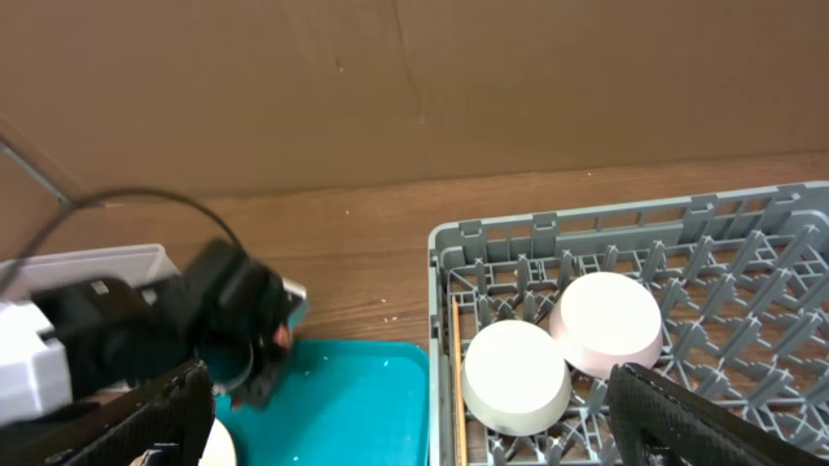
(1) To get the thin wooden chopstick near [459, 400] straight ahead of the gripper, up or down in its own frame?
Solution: down
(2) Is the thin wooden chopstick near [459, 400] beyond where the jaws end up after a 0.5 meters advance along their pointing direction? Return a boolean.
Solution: false
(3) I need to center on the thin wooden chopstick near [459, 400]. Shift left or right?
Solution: right
